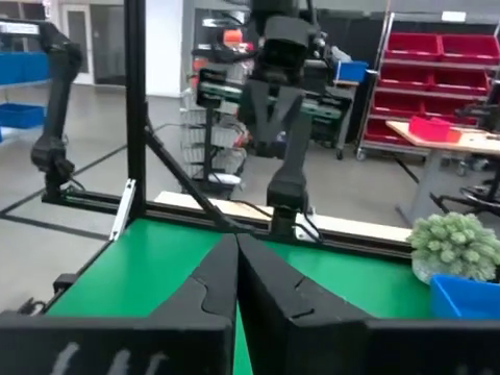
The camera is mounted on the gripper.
Prompt: Drag the red basket seen at column 416, row 47 horizontally toward the nearest side edge of the frame. Which of its sides is at the back, right or left?
A) left
B) right
Response: A

Prompt: Suppose the image is mirrored across its horizontal midline. Is the green fuzzy plant ball then right or left of centre?
A) left
B) right
Response: B

